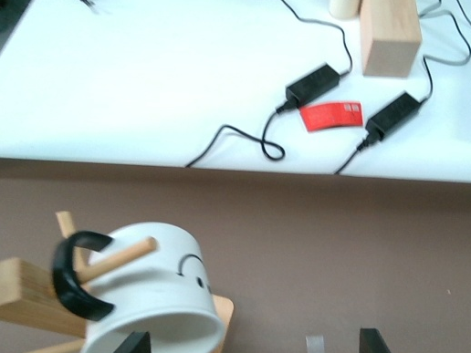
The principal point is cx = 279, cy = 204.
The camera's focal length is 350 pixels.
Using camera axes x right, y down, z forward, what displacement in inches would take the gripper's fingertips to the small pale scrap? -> (2.4, 5.2, 12.9)
